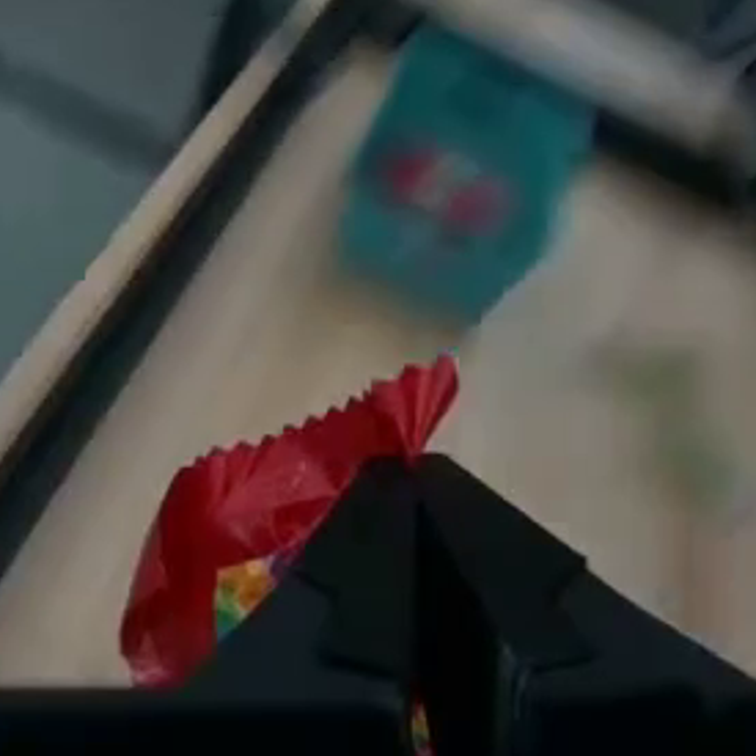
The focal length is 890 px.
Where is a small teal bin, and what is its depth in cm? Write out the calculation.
Position in the image: (479, 141)
Edge pixels: (366, 140), (553, 219)
Size in the image = sqrt((553 - 366)^2 + (219 - 140)^2) = 203 px
Actual size: about 9.9 cm
Depth = focal length * actual size / size in the image = 890 * 9.9 / 203 = 43.4 cm
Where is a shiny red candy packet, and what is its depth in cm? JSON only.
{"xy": [254, 496], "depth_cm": 11.4}
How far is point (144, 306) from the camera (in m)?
0.37
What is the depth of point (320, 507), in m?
0.11
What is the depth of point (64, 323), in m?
0.35
